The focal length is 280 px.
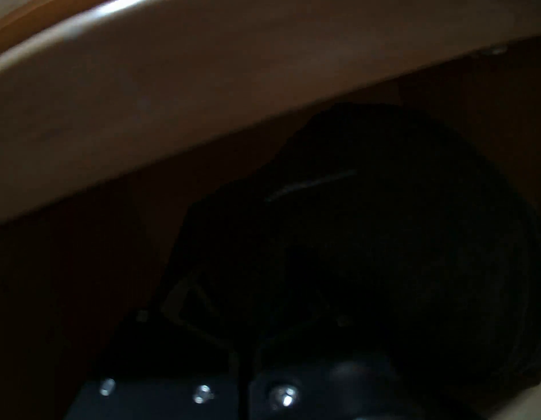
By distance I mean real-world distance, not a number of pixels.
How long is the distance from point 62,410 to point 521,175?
0.393m

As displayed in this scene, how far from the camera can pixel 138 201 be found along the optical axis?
1.090 ft

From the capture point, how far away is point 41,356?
13.1cm

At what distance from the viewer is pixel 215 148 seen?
0.334m

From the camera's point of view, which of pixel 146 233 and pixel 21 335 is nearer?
pixel 21 335

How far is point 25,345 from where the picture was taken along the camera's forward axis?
0.400ft

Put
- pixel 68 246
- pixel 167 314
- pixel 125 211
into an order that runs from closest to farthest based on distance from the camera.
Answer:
pixel 167 314, pixel 68 246, pixel 125 211

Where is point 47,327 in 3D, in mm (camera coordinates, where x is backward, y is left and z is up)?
(-144, 131, -72)

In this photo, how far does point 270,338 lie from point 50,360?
5.93 inches

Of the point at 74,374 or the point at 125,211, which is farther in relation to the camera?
the point at 125,211

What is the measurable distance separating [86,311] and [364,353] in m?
0.201

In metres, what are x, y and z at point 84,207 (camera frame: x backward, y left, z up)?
(-0.223, 0.160, 0.000)

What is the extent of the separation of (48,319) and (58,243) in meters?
0.054

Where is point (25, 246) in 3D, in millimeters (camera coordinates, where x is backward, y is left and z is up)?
(-141, 143, -24)

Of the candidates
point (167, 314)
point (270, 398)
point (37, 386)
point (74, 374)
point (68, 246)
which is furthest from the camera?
point (68, 246)

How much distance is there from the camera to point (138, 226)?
324 mm

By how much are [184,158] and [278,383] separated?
30.7cm

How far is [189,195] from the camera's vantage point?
0.344 m

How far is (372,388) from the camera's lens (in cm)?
5.9

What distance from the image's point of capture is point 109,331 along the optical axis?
209 millimetres

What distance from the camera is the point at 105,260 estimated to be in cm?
23.4

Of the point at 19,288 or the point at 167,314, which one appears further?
the point at 19,288

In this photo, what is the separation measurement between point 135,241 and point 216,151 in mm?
142
